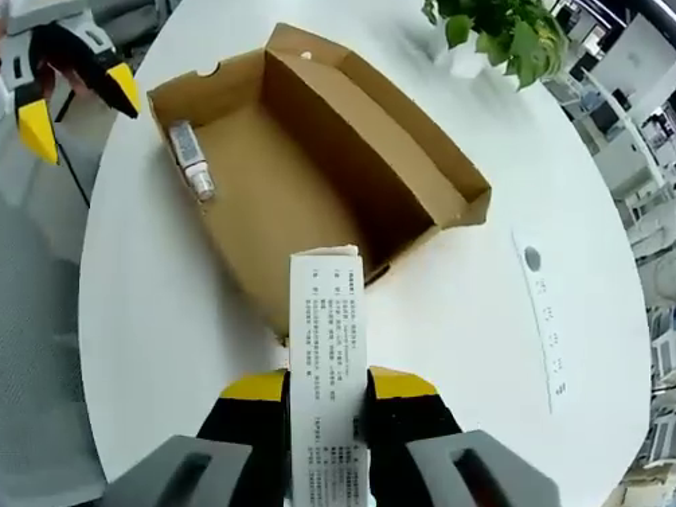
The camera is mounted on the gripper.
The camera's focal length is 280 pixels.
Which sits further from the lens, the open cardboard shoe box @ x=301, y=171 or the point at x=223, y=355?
the open cardboard shoe box @ x=301, y=171
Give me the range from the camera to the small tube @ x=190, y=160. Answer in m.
0.259 metres
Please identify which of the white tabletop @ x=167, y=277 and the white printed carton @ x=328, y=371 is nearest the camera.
the white printed carton
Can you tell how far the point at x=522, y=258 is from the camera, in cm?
34.5 centimetres
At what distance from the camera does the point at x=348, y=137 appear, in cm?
25.4 centimetres
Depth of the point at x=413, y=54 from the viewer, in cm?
48.9 centimetres
